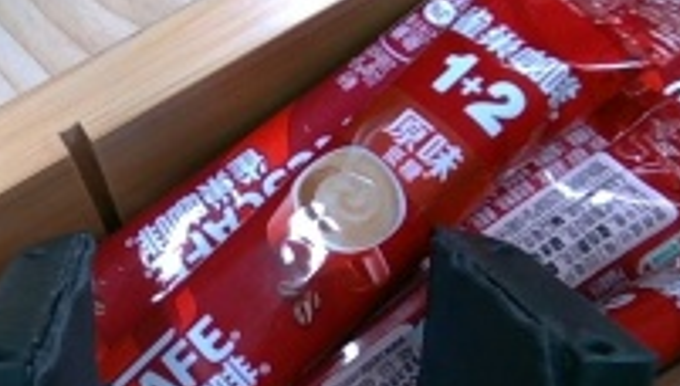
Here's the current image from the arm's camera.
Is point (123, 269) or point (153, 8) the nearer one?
Point (123, 269).
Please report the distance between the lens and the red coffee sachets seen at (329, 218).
102 millimeters.
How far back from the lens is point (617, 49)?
109 millimeters.
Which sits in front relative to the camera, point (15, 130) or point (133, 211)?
Point (15, 130).
